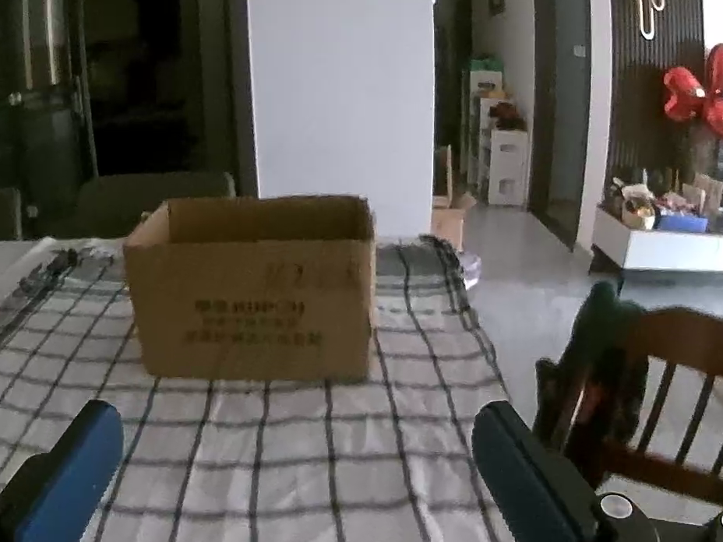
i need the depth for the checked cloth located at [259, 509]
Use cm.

The camera is 32.4 cm from the checked cloth located at [259, 509].

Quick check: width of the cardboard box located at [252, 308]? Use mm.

It's about 229 mm across.

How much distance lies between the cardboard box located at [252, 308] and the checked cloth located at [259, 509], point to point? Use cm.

My estimate is 18.2 cm.

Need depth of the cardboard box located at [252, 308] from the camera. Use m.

0.437 m or so.

